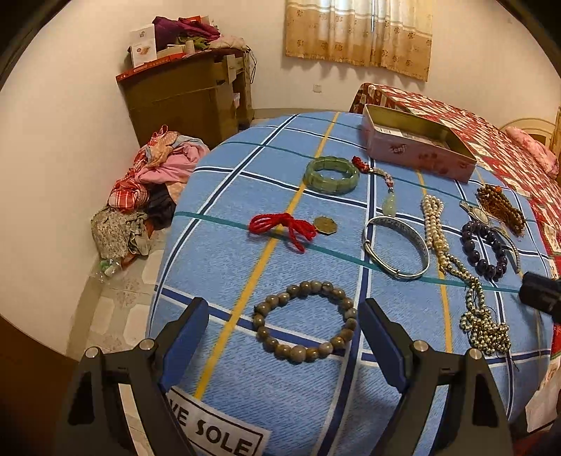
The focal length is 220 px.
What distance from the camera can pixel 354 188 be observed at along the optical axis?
23.9cm

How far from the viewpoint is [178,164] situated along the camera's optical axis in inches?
36.79

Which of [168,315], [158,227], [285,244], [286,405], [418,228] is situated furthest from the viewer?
[158,227]

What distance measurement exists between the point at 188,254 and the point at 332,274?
4.66 inches

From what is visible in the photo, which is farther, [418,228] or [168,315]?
[418,228]

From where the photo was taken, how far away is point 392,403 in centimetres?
9.0

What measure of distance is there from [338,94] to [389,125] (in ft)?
6.386

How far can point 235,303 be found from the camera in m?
0.140

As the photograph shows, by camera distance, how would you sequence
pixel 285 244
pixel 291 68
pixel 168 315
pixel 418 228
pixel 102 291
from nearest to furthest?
1. pixel 168 315
2. pixel 285 244
3. pixel 418 228
4. pixel 102 291
5. pixel 291 68

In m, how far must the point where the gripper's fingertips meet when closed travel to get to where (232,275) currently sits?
0.046

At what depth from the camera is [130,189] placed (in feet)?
2.745

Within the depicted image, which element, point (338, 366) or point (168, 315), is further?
point (168, 315)

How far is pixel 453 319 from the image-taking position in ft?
0.418

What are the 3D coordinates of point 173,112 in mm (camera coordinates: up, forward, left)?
(712, 915, 599)

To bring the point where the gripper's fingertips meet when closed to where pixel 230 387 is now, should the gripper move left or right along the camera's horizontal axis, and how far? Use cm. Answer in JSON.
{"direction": "left", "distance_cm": 3.0}

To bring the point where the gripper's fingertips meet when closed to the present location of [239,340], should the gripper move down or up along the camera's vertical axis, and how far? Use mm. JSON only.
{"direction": "down", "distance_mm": 26}

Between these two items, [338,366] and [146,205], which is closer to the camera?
[338,366]

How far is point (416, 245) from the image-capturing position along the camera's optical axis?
18.3cm

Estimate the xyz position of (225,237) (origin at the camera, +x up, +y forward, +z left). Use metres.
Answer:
(0.004, 0.180, 0.049)

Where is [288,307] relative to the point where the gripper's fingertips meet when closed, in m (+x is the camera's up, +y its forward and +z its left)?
(-0.009, 0.010, -0.004)

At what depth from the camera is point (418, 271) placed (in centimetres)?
16.3

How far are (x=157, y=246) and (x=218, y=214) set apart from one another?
36.95 inches

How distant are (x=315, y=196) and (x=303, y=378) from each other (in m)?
0.175

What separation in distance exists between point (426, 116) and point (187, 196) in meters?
0.819

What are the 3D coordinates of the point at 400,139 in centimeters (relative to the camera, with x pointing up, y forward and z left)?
(14.8, 25.3, -17.1)

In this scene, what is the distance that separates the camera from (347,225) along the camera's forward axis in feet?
0.653

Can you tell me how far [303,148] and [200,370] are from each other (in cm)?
29.3
